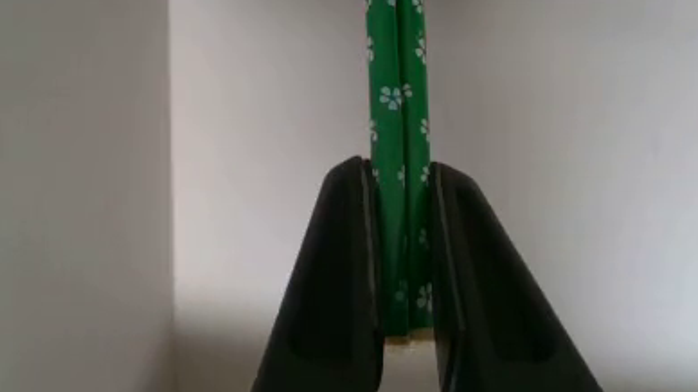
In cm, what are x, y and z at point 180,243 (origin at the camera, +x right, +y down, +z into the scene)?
(-7.8, 2.2, 27.6)

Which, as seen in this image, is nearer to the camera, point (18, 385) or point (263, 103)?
point (18, 385)

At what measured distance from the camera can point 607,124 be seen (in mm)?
231

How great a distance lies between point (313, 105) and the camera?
9.67 inches

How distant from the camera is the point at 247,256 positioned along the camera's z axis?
0.899 feet

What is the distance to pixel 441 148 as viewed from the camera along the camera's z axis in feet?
0.802

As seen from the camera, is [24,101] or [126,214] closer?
[24,101]

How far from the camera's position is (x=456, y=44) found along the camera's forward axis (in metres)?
0.229

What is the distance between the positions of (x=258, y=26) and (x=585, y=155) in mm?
142

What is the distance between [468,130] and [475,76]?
0.072 feet

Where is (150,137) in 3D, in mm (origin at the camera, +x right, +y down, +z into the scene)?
(-80, -24, 239)

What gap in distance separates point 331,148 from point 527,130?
8.1 centimetres

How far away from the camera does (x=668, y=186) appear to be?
0.234 metres

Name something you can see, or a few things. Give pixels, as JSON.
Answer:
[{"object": "chopsticks", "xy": [393, 20]}]

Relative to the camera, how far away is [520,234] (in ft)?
0.820

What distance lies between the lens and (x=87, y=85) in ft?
0.628

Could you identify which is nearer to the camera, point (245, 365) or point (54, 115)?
point (54, 115)

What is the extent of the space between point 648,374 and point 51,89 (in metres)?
0.266
